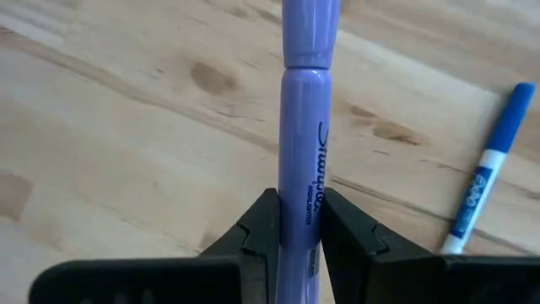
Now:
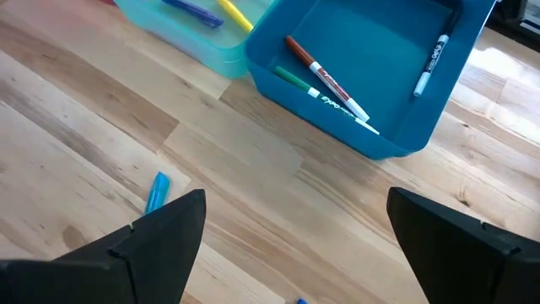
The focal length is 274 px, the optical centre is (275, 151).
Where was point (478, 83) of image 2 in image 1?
out of view
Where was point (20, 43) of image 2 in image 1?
out of view
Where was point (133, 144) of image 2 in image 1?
out of view
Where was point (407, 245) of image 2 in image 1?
on the gripper
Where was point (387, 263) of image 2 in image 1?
out of view
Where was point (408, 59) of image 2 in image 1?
out of view
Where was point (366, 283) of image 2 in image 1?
out of view
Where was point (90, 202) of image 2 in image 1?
[216, 26]
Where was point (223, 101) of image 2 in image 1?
out of view
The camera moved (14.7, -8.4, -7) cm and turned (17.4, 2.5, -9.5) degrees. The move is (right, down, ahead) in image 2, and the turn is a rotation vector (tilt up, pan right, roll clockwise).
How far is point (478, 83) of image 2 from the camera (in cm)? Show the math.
Same point in image 1: out of view, so can't triangulate
Depth ~ 32.3 cm
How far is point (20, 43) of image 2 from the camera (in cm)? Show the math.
Same point in image 1: out of view, so can't triangulate
Depth ~ 31.9 cm
